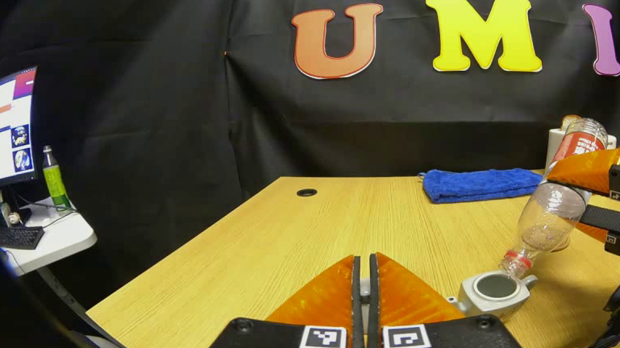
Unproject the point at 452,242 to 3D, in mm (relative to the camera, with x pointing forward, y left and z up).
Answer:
(354, -220, -131)

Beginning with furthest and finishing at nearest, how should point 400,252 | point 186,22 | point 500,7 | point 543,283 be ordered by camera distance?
point 186,22 > point 500,7 > point 400,252 > point 543,283

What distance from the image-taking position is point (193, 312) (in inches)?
9.51

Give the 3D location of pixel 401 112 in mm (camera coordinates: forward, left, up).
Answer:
(677, -255, 198)

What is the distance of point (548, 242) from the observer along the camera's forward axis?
139 millimetres

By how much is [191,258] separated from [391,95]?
2.191 feet

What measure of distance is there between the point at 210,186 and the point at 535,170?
1.050 meters

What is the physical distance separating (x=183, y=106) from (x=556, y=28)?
4.012 feet

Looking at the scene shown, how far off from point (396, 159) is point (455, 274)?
1.640ft

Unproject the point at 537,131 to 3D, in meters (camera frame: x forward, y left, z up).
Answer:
(0.521, -0.648, 0.126)

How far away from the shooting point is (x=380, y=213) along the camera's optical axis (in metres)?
0.501

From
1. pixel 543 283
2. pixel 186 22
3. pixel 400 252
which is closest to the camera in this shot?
pixel 543 283

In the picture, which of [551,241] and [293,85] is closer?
[551,241]

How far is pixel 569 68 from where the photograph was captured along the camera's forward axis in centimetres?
40.4

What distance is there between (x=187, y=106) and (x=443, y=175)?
31.38 inches

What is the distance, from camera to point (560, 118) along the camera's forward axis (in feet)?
1.545

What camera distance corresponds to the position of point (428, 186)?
1.817 feet

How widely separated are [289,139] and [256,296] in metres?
0.646

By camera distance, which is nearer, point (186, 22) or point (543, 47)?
point (543, 47)

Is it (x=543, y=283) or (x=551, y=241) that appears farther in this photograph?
(x=543, y=283)

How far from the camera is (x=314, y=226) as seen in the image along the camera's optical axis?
47.4cm

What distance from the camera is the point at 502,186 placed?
1.537ft

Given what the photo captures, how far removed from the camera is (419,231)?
40.7 centimetres
